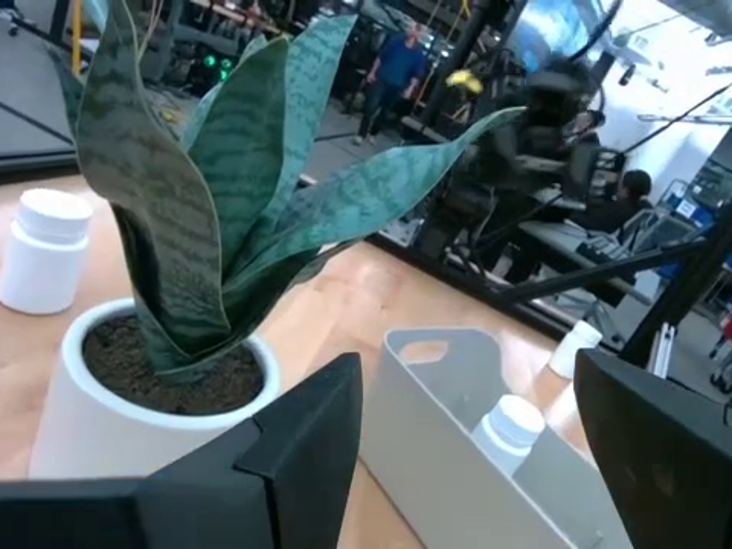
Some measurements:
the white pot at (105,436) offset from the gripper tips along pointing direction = 66 mm
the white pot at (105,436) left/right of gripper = left
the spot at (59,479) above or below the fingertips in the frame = below
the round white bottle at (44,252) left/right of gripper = left
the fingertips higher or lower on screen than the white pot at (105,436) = higher
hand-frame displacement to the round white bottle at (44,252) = 238 mm to the left, then 30 mm down, then 186 mm forward
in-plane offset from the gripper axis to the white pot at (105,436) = 137 mm to the left, then 71 mm down
